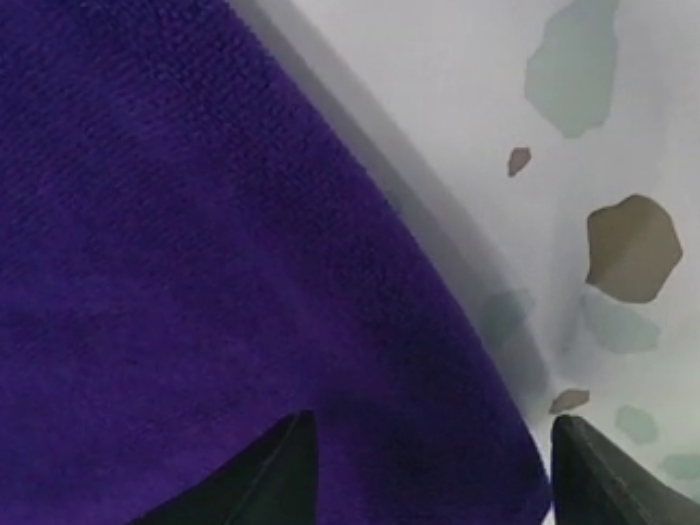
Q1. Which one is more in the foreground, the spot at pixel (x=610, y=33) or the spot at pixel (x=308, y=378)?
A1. the spot at pixel (x=610, y=33)

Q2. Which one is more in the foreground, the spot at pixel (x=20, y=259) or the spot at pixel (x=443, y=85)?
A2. the spot at pixel (x=443, y=85)

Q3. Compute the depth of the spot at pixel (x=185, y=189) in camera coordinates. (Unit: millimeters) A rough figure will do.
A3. around 136mm

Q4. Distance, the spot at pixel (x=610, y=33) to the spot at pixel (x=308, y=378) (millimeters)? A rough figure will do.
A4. around 78mm

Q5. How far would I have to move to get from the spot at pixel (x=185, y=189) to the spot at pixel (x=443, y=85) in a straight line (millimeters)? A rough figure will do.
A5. around 43mm

